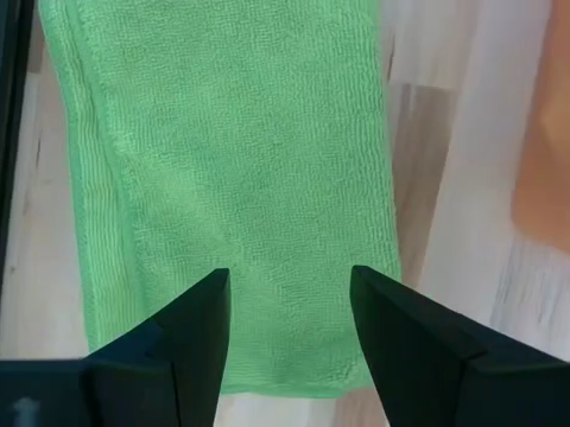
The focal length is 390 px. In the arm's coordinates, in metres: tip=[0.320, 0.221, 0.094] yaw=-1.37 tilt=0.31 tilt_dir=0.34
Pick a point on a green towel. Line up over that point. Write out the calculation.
Green towel: pixel (227, 155)
Spot straight below the gripper: (282, 249)
Error right in the image ≈ -0.025 m
Error up in the image ≈ 0.046 m
Image right, in the arm's axes = (cos(yaw), sin(yaw)) = (cos(-1.37), sin(-1.37)) = (0.199, -0.980)
Image up, in the arm's axes = (-sin(yaw), cos(yaw)) = (0.980, 0.199)
Move = error right × image right + error up × image up = -0.025 × (0.199, -0.980) + 0.046 × (0.980, 0.199) = (0.040, 0.034) m
Target = tip + move = (0.320, 0.221) + (0.040, 0.034) = (0.360, 0.255) m
Distance to move = √(0.040² + 0.034²) = 0.052 m
Already lined up (within 0.02 m)? 0.052 ≥ 0.02, so no
